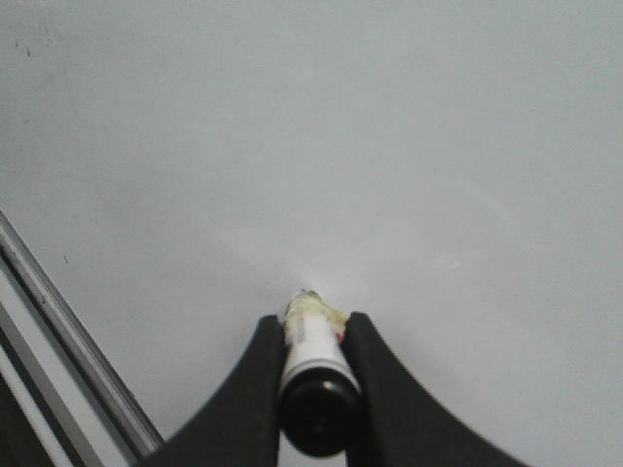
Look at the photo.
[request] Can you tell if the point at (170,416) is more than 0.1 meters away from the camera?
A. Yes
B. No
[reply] A.
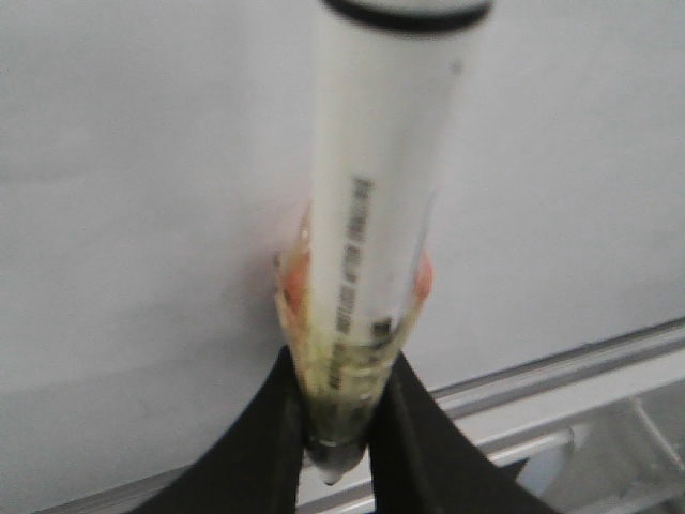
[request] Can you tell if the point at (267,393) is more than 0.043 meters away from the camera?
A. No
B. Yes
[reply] B.
